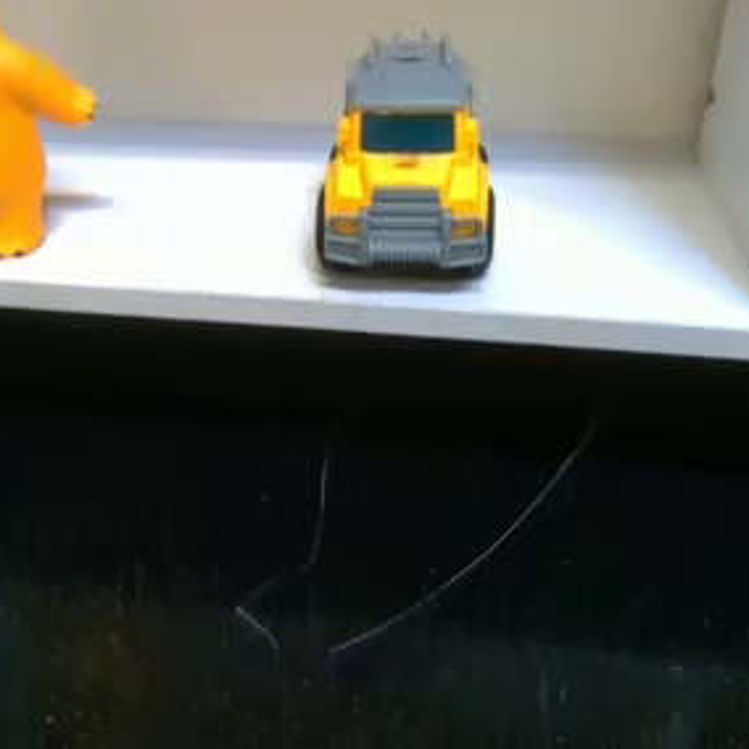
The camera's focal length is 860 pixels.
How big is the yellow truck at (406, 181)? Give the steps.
Actual size ≈ 8.3 cm
Edges: (403, 270), (412, 41)
Size in pixels = sqrt((412 - 403)^2 + (270 - 41)^2) = 229 px
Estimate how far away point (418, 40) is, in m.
0.309
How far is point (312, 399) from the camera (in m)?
0.407
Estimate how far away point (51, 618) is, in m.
0.299
